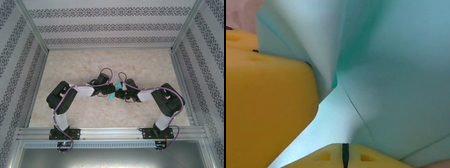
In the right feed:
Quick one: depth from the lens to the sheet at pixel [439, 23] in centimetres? The sheet at pixel [439, 23] is at a depth of 6.9 cm.
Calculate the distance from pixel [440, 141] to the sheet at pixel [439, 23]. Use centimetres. The 3D distance between pixel [440, 141] and the sheet at pixel [439, 23] comes to 3.3 cm.
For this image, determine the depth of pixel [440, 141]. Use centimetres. The photo places pixel [440, 141] at a depth of 7.5 cm.
